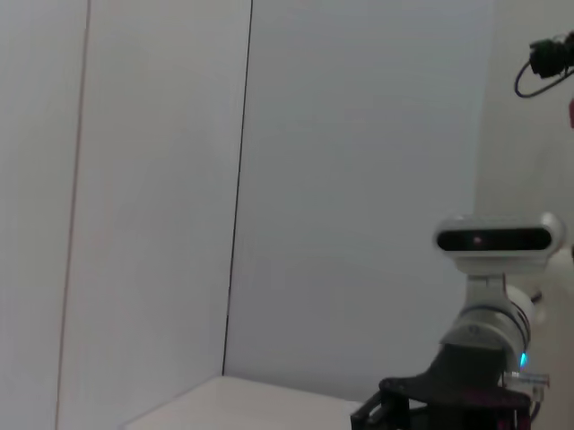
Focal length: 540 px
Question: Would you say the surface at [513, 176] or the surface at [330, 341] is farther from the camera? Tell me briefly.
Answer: Probably the surface at [513, 176].

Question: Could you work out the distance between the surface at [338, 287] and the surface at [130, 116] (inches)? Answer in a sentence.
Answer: I get 17.1 inches.

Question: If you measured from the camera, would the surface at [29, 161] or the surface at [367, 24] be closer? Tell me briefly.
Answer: The surface at [29, 161].

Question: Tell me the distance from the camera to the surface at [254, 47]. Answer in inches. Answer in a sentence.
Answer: That's 35.4 inches.

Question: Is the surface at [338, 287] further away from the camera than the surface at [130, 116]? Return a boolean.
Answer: true

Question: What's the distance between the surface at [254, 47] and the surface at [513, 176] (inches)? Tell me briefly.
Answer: About 37.4 inches, straight-line.

